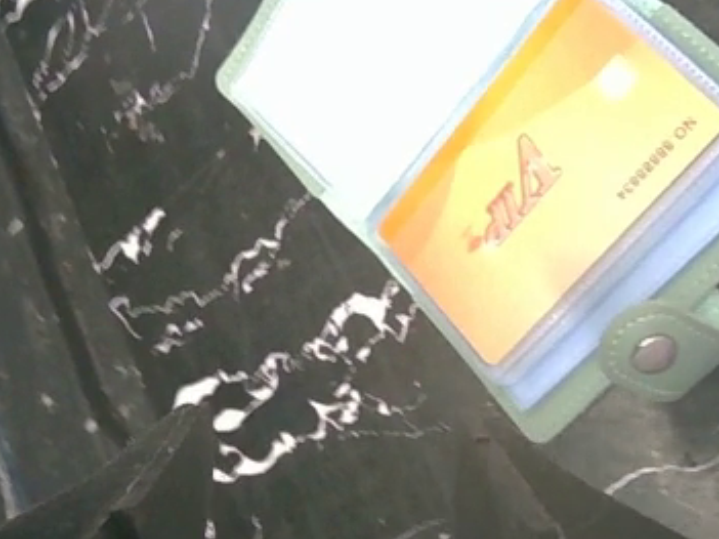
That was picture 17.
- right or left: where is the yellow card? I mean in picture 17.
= right
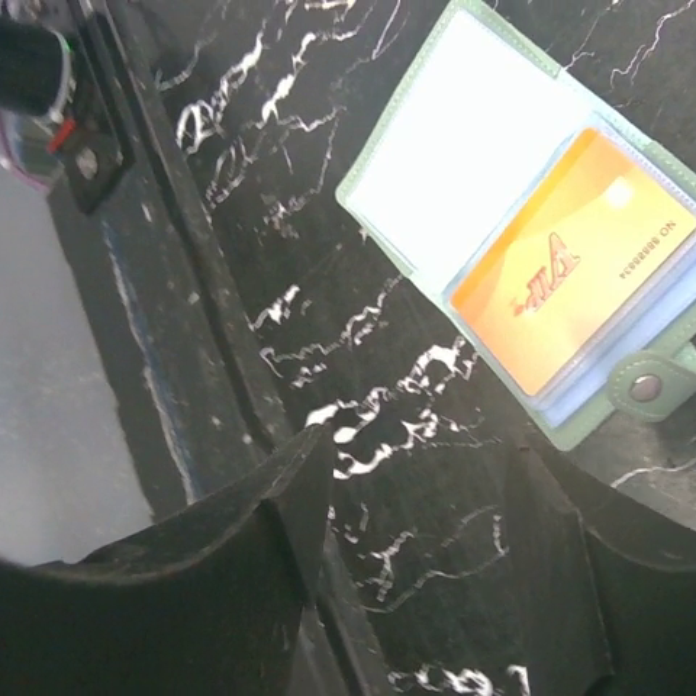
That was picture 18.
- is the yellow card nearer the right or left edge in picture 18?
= right
